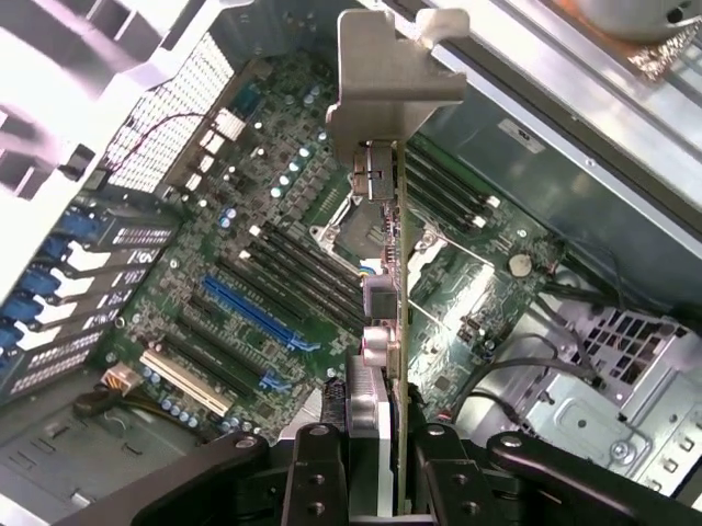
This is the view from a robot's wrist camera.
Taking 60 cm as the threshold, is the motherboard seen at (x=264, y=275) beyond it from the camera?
Nope.
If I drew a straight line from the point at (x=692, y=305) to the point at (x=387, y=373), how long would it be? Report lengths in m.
0.30
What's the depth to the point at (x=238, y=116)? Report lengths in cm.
36
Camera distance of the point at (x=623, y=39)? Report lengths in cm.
38
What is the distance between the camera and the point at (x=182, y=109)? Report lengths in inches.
11
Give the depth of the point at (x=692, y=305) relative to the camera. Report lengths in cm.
31
